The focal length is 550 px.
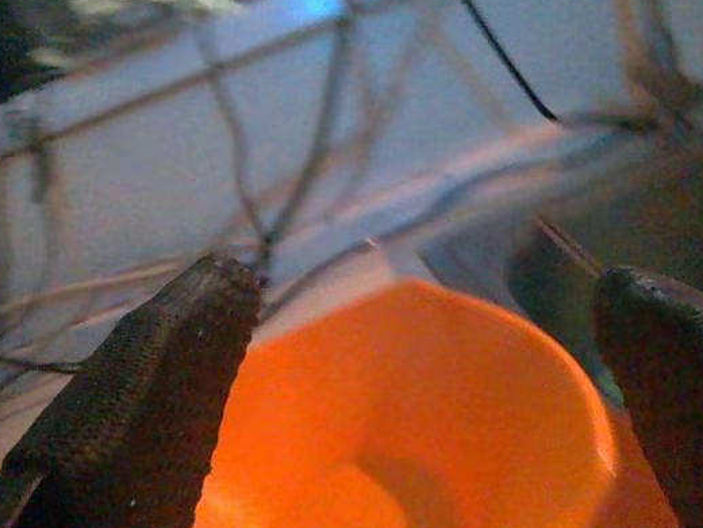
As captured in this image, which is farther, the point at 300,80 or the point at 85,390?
the point at 300,80

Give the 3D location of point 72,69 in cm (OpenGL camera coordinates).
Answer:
(-22.4, 15.6, -43.8)

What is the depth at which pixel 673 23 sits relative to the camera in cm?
50.9

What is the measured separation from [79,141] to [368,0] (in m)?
0.274

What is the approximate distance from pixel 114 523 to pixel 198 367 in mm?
22

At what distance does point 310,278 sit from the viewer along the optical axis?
1.684 feet

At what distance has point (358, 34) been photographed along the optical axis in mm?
461

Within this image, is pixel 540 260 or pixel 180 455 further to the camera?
pixel 540 260

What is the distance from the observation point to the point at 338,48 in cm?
46.3

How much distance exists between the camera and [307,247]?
1.732 ft

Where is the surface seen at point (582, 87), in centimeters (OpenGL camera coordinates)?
(22.2, 16.9, -50.7)

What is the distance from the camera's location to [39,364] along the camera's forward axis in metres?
0.514

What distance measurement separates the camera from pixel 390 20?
46.0cm

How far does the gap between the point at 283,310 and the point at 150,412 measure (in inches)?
16.15

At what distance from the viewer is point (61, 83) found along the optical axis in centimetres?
44.3

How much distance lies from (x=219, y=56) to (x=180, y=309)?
0.425 m

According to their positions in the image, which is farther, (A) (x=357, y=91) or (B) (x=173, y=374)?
(A) (x=357, y=91)

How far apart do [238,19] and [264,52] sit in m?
0.032

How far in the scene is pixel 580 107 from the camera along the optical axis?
514 mm

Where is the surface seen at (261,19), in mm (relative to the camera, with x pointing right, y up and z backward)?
(-74, 202, -445)

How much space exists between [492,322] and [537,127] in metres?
0.355
